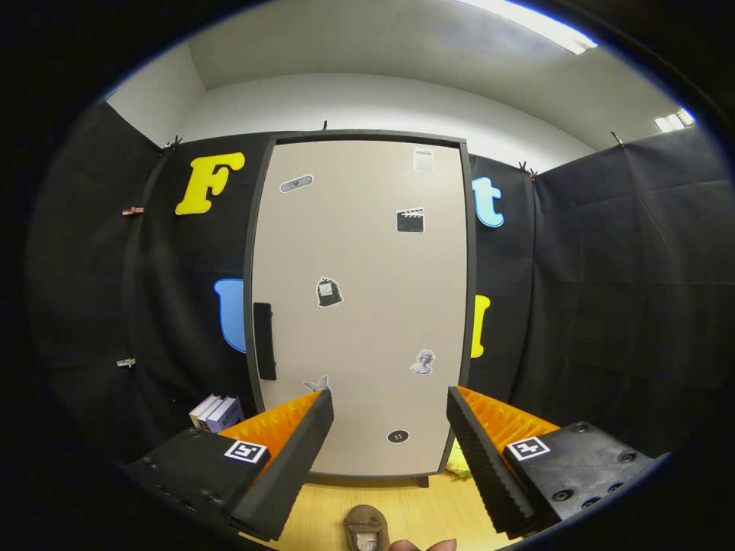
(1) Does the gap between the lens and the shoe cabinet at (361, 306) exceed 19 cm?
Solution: yes
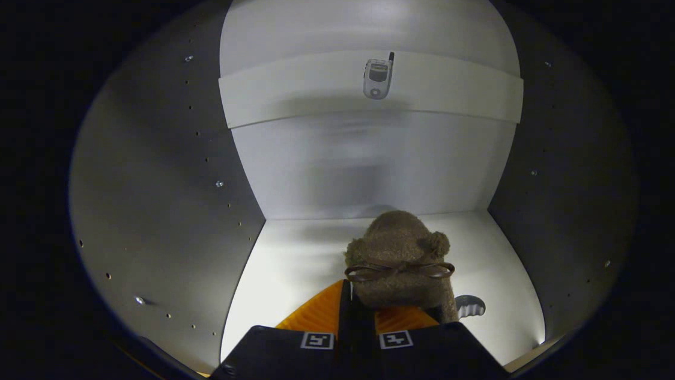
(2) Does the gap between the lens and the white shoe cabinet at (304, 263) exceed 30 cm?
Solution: no
